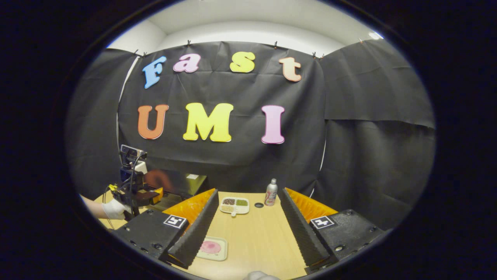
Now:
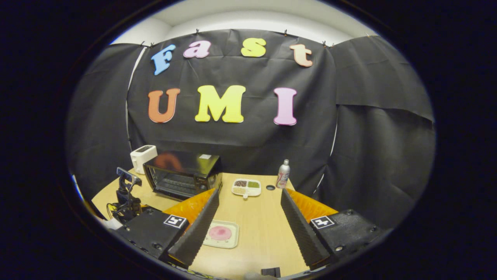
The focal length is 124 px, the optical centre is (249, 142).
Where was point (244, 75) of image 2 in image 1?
[232, 92]
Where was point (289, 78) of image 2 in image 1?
[277, 95]
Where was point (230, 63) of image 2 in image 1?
[219, 79]
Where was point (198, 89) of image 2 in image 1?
[187, 107]
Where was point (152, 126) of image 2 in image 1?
[142, 143]
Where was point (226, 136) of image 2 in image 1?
[214, 155]
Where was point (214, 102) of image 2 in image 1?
[202, 121]
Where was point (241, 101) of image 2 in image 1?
[229, 120]
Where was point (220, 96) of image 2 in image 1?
[208, 115]
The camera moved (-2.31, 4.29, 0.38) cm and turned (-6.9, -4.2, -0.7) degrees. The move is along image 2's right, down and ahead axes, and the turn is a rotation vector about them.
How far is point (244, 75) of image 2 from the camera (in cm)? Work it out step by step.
Same point in image 1: (232, 92)
Lens distortion: too large to triangulate
Estimated depth ≈ 74.9 cm
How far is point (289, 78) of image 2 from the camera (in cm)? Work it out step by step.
Same point in image 1: (277, 95)
Lens distortion: too large to triangulate
Estimated depth ≈ 73.8 cm
